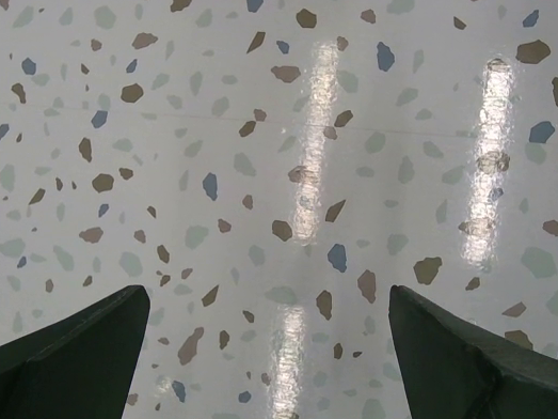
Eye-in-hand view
Could you figure out which of pixel (x=481, y=88) and pixel (x=141, y=15) is farther away? Answer: Pixel (x=141, y=15)
How far does pixel (x=144, y=377) lie from the point of view of this shot? Use centimeters. Answer: About 30.2 cm
Depth estimate for pixel (x=193, y=351), please. Use centimeters. Answer: About 29.3 cm
